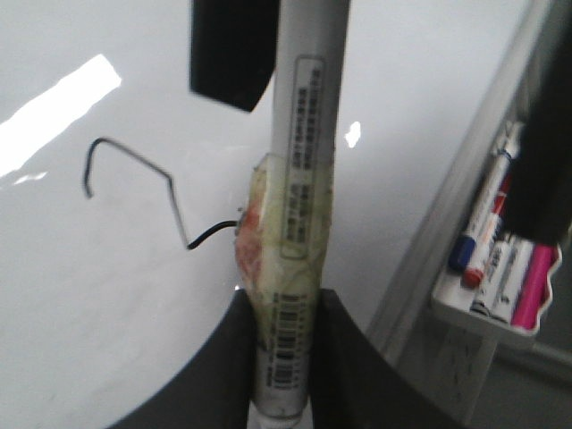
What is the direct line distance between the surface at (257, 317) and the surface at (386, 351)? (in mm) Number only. 124
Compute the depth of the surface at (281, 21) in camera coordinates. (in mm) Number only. 92
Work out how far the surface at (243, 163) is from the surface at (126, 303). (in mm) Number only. 83
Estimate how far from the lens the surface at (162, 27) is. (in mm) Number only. 226
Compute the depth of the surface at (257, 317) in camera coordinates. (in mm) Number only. 97
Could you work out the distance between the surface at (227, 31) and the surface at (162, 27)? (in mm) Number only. 135
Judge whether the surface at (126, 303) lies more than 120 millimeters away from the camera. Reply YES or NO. YES
